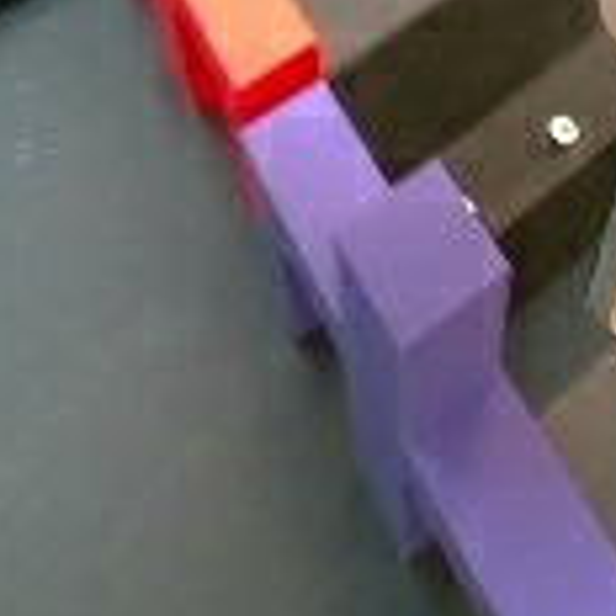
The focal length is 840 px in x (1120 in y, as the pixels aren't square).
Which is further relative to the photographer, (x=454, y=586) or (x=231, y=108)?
(x=231, y=108)

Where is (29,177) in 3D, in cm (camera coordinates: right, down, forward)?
(-11.3, -4.0, 34.8)

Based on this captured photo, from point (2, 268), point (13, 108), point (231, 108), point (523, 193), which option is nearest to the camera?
point (523, 193)

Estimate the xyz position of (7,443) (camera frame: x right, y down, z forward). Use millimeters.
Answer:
(-103, 35, 300)

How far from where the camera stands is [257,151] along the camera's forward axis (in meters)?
0.25

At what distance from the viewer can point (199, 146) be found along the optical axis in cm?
34.6

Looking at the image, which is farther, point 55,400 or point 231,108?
point 55,400

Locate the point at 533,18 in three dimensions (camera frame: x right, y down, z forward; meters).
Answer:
(0.091, -0.088, 0.326)

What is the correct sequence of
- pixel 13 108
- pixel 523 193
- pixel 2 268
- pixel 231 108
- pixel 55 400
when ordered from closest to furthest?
pixel 523 193
pixel 231 108
pixel 55 400
pixel 2 268
pixel 13 108

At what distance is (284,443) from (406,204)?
10.9 cm

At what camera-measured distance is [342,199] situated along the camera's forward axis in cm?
24.2

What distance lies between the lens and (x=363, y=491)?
0.28 m

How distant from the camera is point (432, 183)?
19.9 centimetres

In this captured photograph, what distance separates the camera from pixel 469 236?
192 millimetres

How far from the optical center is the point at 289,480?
28.2 cm

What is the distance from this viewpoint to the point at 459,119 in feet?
1.06

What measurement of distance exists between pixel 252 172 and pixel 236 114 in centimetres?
2.6

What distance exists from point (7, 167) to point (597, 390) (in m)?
0.24

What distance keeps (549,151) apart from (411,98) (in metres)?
0.06

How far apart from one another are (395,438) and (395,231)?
4.4 cm

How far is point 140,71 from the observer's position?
36.7 centimetres

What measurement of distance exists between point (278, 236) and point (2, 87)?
0.580 ft

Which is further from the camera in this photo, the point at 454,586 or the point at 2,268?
the point at 2,268
